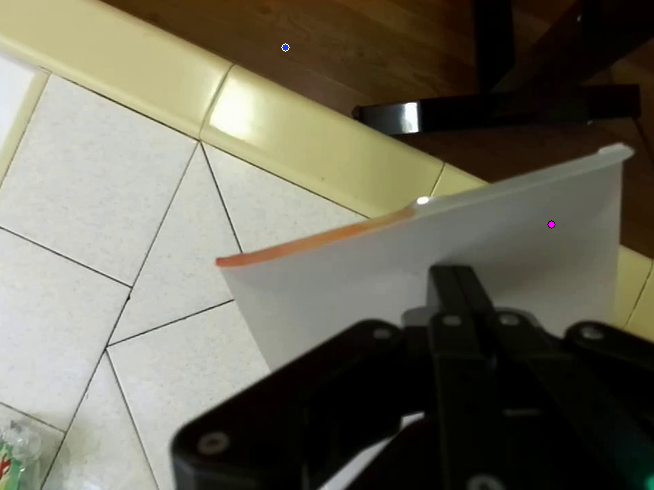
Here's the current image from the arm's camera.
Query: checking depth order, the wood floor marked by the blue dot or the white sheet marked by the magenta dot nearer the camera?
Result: The white sheet is closer to the camera.
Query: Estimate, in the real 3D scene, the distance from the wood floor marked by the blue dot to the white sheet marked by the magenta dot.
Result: Around 1.183 meters.
